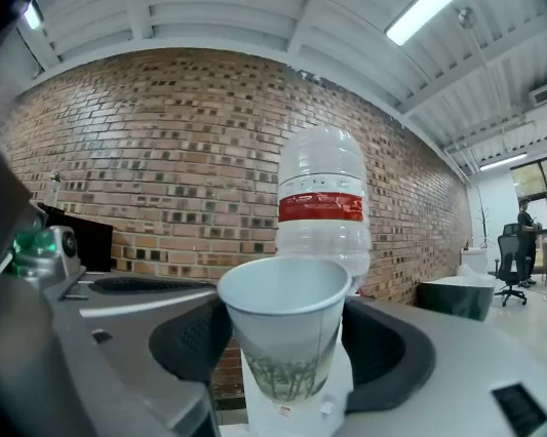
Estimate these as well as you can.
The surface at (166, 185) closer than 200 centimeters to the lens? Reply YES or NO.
YES.

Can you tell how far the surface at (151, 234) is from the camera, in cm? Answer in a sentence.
Along the camera's viewing axis, the surface at (151, 234) is 59.4 centimeters out.

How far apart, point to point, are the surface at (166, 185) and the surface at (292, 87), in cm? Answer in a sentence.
The real-world distance between the surface at (166, 185) and the surface at (292, 87) is approximately 105.3 centimeters.

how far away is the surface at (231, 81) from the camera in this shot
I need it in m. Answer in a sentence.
Seen from the camera, the surface at (231, 81) lies at a depth of 0.796 meters.

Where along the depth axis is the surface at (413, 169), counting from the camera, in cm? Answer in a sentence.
Seen from the camera, the surface at (413, 169) lies at a depth of 123.0 centimeters.

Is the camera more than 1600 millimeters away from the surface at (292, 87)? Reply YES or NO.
NO.

